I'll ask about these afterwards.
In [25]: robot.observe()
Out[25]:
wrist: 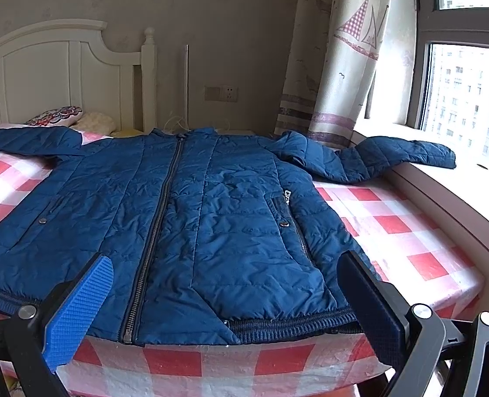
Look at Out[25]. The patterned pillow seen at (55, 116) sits ninety-nine centimetres from the camera.
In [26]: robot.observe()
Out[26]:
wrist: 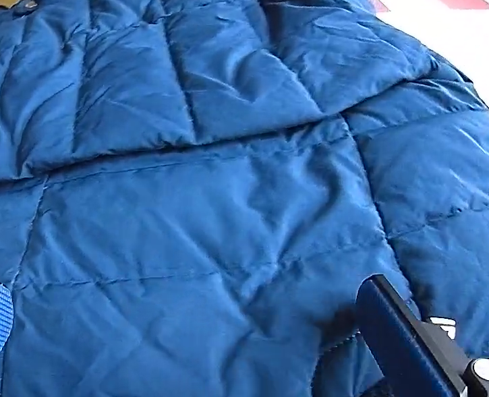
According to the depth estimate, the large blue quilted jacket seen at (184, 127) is seventeen centimetres from the camera.
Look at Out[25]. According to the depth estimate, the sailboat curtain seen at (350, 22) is fifty-seven centimetres from the camera.
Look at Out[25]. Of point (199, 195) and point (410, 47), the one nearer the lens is point (199, 195).
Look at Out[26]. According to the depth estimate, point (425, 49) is nineteen centimetres from the camera.
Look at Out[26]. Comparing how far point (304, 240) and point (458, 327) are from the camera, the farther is point (304, 240).
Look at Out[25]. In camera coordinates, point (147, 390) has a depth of twenty-four centimetres.
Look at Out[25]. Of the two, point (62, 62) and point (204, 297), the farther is point (62, 62).
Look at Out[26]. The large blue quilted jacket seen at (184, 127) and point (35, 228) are seven centimetres apart.
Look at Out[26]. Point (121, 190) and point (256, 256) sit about six centimetres from each other.
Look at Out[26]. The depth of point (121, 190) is sixteen centimetres.
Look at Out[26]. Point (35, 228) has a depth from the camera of fifteen centimetres.
